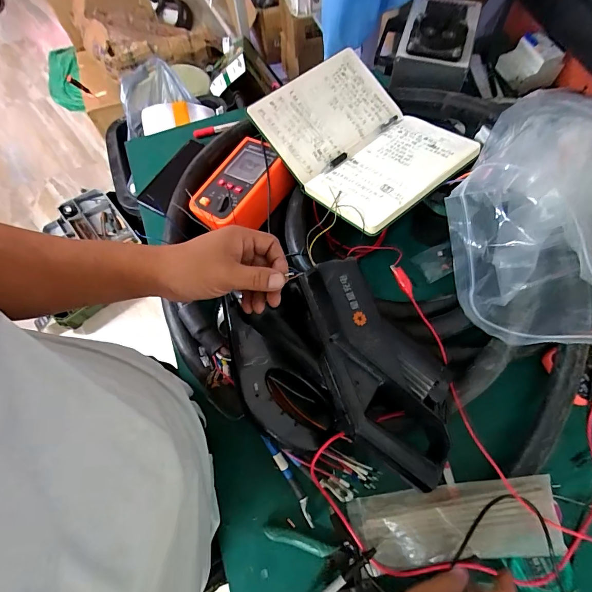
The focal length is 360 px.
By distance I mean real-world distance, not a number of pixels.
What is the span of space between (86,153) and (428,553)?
82.26 inches

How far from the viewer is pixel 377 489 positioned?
0.43 meters

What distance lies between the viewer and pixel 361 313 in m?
0.39

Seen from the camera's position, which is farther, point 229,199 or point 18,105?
point 18,105

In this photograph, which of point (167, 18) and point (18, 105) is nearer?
point (18, 105)

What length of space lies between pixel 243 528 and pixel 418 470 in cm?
22.1

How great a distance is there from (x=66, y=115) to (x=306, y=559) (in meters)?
2.27

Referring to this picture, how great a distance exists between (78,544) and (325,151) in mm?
516

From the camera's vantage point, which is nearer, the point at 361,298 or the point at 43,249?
the point at 43,249

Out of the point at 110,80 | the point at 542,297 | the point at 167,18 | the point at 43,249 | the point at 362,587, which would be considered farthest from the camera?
the point at 167,18

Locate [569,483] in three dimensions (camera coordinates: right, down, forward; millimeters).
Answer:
(330, 227, 434)

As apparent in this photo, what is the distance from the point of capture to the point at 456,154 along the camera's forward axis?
0.49 meters

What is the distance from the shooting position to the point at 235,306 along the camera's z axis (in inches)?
18.10

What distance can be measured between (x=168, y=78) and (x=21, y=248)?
1.04m

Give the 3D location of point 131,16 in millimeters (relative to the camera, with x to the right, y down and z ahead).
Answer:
(-763, -1298, 1669)

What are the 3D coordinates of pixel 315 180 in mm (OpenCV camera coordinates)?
(28, -171, 529)

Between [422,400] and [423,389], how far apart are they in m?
0.01

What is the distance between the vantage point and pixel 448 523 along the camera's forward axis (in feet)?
1.31

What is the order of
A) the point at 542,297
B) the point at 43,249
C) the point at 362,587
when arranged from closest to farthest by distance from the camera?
the point at 43,249
the point at 362,587
the point at 542,297

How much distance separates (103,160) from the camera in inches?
70.52

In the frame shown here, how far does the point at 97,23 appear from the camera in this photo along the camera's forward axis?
137.8cm

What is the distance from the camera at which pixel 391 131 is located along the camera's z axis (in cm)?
55.2

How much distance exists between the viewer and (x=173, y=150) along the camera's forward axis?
0.69 meters
